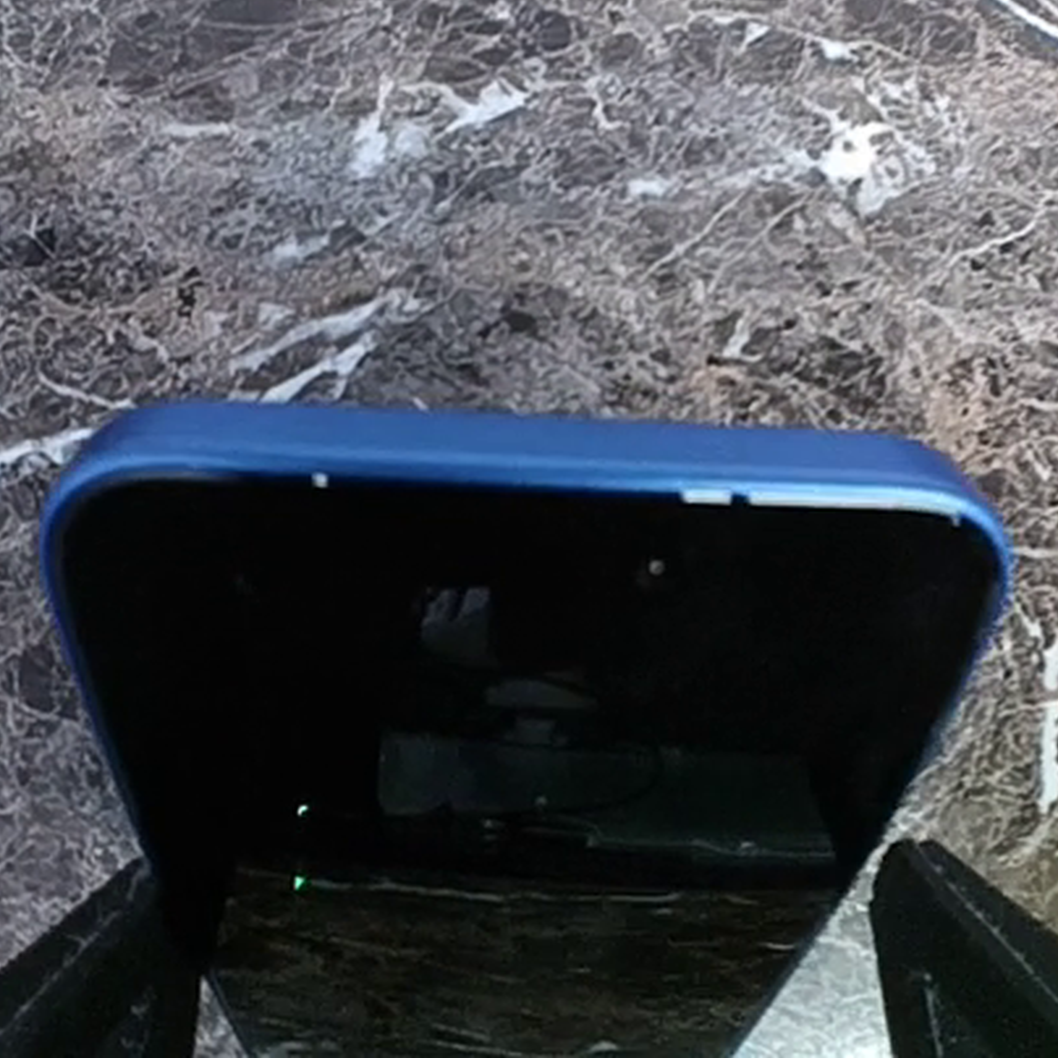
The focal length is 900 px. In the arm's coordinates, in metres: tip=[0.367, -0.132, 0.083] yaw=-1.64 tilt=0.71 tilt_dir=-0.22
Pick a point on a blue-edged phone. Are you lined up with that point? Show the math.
Blue-edged phone: pixel (517, 729)
Spot straight below the gripper: (541, 909)
Offset right in the picture ≈ -0.007 m
Offset up in the picture ≈ 0.023 m
Picture right, in the arm's axes = (cos(yaw), sin(yaw)) = (cos(-1.64), sin(-1.64)) = (-0.069, -0.998)
Picture up, in the arm's axes = (-sin(yaw), cos(yaw)) = (0.998, -0.069)
Move = offset right × picture right + offset up × picture up = -0.007 × (-0.069, -0.998) + 0.023 × (0.998, -0.069) = (0.023, 0.005) m
Target = tip + move = (0.367, -0.132) + (0.023, 0.005) = (0.390, -0.127) m
Length of the move = √(0.023² + 0.005²) = 0.024 m
Lined up (within 0.02 m)? 0.024 ≥ 0.02, so no
